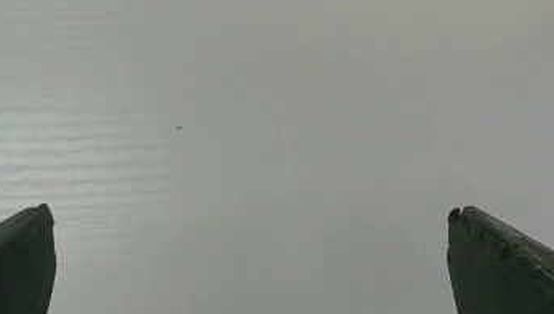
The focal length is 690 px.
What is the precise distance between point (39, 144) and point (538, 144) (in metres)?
0.22

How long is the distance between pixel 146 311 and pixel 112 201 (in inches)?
1.73

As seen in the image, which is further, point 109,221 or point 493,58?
point 493,58

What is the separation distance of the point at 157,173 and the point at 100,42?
6.2 centimetres

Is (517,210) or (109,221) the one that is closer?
(109,221)

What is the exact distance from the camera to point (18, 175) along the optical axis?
0.26 meters

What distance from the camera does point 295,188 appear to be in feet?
0.93

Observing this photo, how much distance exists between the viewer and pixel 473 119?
31.3 centimetres

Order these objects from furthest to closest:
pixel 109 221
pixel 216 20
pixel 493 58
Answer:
pixel 493 58 > pixel 216 20 > pixel 109 221

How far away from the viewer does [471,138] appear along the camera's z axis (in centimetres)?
31.0

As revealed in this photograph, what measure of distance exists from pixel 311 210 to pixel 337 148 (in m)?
0.03

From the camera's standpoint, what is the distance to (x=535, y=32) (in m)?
0.34

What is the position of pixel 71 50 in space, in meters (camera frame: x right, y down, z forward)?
(-0.085, -0.044, 0.282)

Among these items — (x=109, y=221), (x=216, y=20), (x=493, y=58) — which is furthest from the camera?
(x=493, y=58)

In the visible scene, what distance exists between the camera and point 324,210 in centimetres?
28.3

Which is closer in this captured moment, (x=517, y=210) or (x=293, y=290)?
(x=293, y=290)

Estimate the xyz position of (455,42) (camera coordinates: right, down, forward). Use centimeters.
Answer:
(8.3, -5.4, 32.5)

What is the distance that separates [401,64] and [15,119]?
0.17 meters

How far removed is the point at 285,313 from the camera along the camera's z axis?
0.872 ft

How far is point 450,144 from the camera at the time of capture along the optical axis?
30.6 cm

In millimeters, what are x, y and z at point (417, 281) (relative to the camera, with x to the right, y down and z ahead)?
(56, 50, 282)

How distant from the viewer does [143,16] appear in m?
0.29
